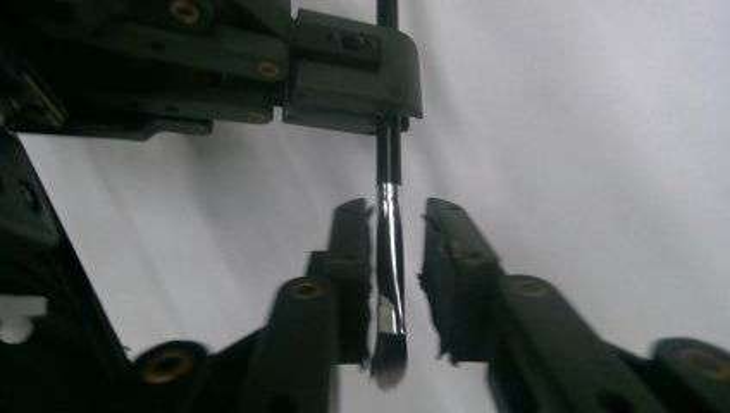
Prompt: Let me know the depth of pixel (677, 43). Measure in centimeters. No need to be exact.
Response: Approximately 14 centimeters.

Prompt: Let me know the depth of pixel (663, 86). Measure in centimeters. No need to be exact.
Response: Approximately 14 centimeters.

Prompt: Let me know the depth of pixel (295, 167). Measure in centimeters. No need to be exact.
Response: Approximately 15 centimeters.

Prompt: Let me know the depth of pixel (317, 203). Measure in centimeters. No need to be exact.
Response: Approximately 15 centimeters.

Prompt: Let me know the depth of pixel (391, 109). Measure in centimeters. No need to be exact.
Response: Approximately 9 centimeters.

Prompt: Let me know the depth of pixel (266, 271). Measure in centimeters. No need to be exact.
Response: Approximately 16 centimeters.

